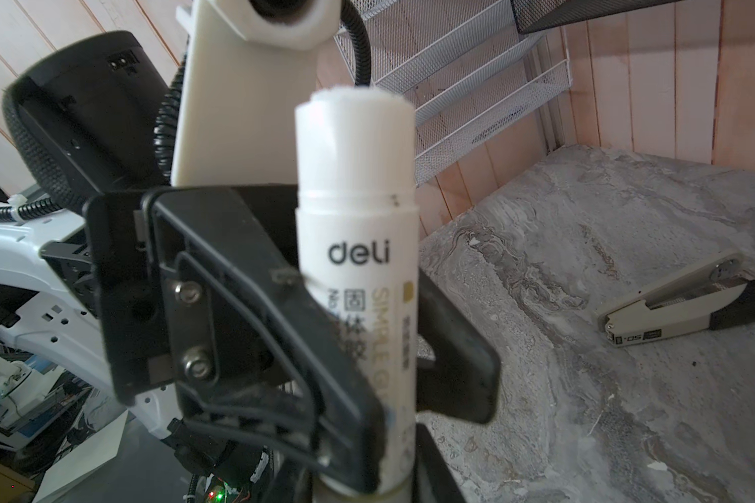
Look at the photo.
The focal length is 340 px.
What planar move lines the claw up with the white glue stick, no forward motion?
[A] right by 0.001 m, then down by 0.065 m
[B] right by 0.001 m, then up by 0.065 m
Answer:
B
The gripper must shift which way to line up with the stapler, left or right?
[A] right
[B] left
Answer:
A
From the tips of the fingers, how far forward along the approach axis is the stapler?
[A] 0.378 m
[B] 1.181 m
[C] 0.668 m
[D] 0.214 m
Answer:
D
